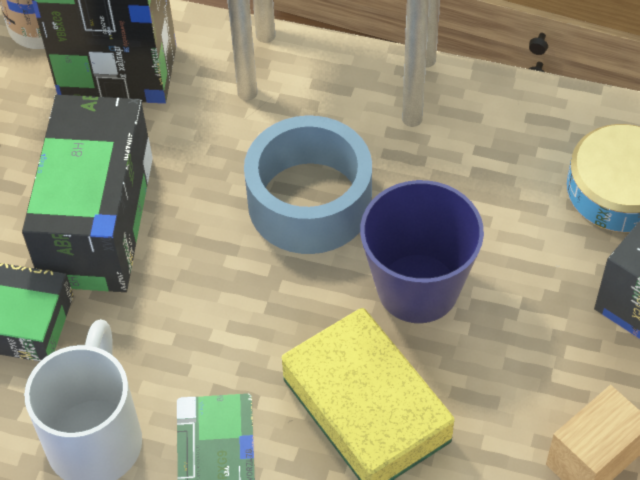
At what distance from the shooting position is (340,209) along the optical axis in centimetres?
107.7

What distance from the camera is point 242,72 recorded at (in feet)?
3.836

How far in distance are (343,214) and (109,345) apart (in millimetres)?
199

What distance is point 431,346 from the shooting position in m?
1.066

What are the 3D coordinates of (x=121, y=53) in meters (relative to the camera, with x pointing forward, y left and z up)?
(1.149, 0.158, 0.148)

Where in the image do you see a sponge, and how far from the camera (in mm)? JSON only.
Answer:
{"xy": [367, 398], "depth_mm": 1004}

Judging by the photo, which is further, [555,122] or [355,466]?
[555,122]

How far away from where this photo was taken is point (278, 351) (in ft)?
3.499

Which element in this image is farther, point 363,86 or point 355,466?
point 363,86

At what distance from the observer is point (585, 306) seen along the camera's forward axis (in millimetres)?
1082

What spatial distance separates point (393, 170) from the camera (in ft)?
3.792

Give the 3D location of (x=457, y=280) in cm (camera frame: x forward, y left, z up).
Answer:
(102.2, -9.7, -2.9)

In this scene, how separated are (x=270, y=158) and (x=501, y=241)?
191mm

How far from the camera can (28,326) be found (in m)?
1.044

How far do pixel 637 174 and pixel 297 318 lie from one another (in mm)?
282

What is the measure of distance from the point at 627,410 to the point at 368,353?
18.3 cm

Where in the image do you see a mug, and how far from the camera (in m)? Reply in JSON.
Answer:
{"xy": [83, 404], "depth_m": 1.041}

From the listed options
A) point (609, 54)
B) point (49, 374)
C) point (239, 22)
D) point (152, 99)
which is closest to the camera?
point (49, 374)

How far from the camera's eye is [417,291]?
102.0 cm
